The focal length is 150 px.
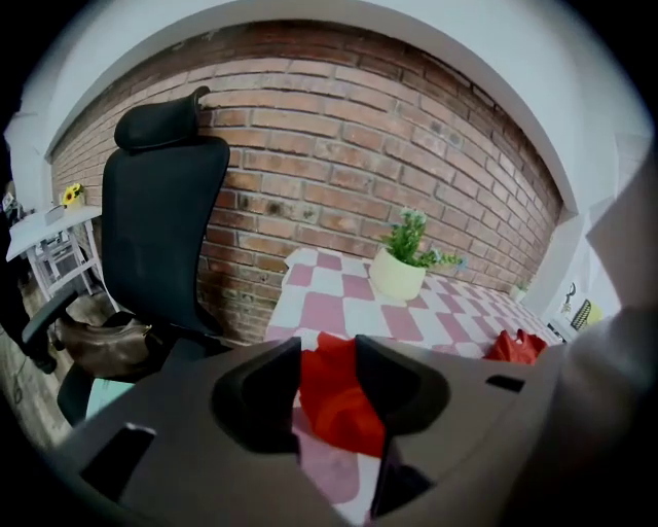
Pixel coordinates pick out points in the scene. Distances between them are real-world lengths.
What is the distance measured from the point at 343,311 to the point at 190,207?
0.39 metres

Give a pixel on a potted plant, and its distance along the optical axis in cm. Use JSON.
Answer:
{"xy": [396, 275], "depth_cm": 29.2}

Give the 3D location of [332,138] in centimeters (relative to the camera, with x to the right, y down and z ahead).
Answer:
(1.0, -31.4, 33.2)

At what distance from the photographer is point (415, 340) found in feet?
0.70

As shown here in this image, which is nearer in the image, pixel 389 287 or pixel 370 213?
pixel 389 287

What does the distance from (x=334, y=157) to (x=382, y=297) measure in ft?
1.17

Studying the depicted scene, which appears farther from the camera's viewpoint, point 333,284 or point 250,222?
point 250,222

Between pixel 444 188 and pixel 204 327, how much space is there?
792 mm

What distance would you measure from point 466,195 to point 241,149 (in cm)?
68.8

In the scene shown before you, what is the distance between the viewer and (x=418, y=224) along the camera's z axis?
282mm

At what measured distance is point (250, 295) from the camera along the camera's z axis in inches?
20.92

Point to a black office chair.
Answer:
(166, 226)

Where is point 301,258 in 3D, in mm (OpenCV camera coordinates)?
(-64, -10, 370)

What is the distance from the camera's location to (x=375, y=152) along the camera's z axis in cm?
34.7

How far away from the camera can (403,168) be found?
0.36 m

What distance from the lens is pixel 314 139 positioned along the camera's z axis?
1.090 ft

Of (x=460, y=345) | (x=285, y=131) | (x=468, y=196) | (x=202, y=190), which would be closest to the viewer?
(x=460, y=345)

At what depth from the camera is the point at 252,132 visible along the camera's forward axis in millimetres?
314

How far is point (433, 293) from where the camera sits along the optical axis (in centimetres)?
36.7
